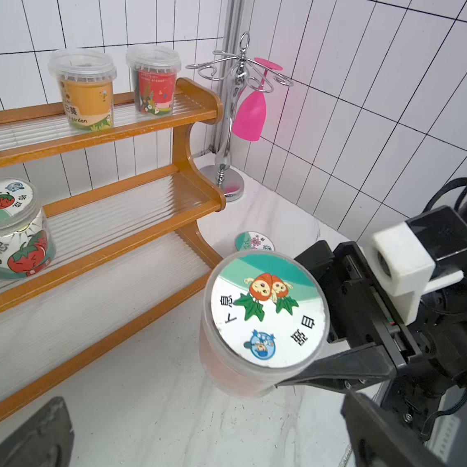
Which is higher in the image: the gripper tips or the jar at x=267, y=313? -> the jar at x=267, y=313
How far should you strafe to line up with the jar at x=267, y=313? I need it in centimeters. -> right by 4.1
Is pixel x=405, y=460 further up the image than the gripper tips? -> no
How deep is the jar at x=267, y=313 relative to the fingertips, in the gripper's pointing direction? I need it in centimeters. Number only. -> 7.5
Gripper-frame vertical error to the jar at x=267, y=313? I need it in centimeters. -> down by 2.4
